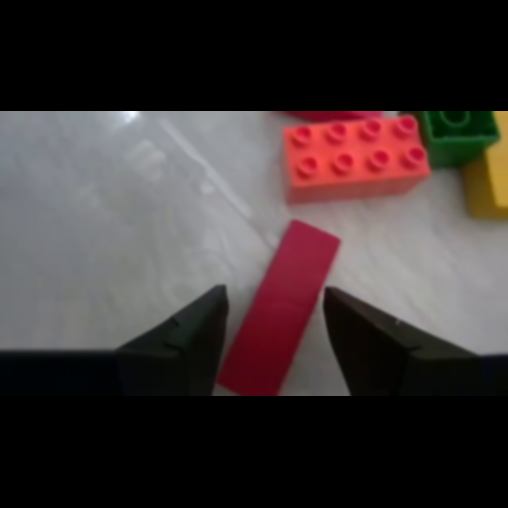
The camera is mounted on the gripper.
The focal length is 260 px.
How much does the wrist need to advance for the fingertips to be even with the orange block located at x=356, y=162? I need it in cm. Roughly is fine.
3
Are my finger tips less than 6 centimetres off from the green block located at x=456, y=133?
No
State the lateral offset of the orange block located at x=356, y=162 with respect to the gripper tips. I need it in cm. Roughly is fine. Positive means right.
4
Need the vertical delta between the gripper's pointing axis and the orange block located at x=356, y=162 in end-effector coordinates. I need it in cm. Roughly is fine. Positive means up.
5
